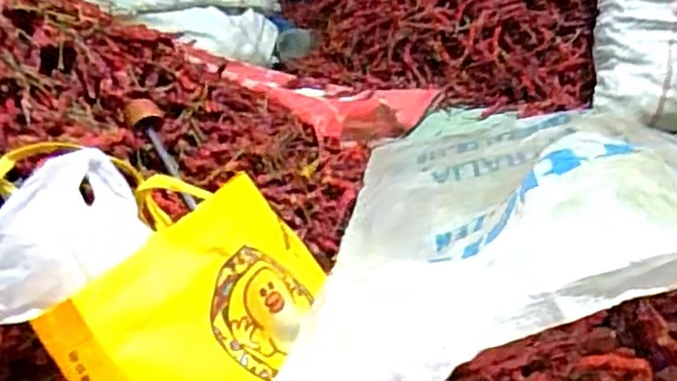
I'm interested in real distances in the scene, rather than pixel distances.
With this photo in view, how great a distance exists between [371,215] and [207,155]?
20.2 centimetres

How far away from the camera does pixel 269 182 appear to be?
872mm

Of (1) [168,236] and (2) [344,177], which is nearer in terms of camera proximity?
(1) [168,236]

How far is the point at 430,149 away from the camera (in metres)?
0.988

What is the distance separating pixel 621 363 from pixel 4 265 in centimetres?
49.6

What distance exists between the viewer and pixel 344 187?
98.1 cm

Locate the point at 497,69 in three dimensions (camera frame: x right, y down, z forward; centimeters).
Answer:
(33.3, -25.2, 147.2)

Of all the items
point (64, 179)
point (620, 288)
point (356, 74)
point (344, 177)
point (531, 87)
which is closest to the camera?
point (620, 288)

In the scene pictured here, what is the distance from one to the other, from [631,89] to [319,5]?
977 mm

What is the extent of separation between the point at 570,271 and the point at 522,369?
1.112ft

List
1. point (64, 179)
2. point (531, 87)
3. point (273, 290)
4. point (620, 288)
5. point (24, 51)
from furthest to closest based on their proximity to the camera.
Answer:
point (531, 87) > point (24, 51) > point (273, 290) > point (64, 179) > point (620, 288)

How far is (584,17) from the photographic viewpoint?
144.4cm

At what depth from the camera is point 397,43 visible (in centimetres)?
158.5

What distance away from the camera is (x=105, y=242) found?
1.864 feet

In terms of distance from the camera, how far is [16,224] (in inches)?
20.67

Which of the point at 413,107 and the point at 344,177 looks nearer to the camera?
the point at 344,177

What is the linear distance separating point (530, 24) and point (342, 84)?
16.83 inches

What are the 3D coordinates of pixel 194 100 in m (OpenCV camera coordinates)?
(-0.176, -0.111, 0.903)

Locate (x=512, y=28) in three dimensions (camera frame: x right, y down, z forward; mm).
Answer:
(371, -345, 1501)

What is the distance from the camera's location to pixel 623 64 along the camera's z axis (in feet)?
4.166

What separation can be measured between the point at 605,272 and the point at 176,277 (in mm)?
356

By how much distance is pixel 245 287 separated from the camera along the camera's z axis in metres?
0.594

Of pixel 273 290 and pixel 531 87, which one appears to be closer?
pixel 273 290
